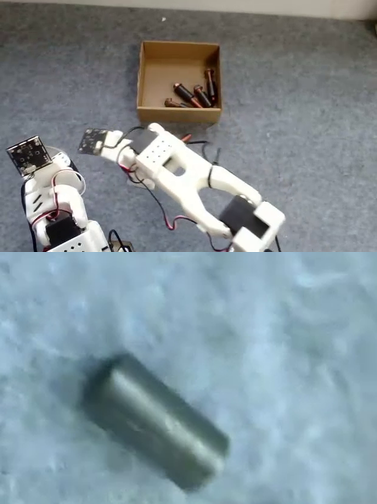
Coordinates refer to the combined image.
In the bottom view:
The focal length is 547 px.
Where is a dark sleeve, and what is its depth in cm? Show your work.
Pixel: (156, 422)
Opposite edges: (91, 370), (214, 475)
Size in the image = √((214 - 91)² + (475 - 370)²) = 162 px
Physical size ≈ 4.0 cm
Depth = focal length · physical size / size in the image = 547 · 4.0 / 162 = 13.5 cm
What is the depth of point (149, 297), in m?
0.133
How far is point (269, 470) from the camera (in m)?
0.148
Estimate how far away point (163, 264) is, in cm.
13.1
